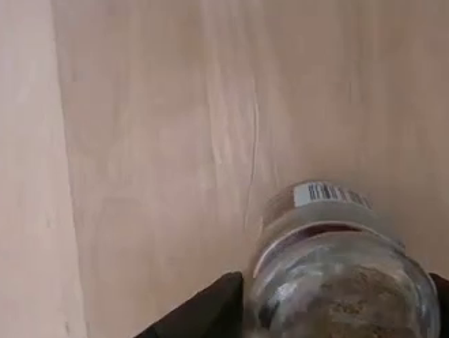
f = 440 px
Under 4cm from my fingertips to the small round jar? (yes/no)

yes

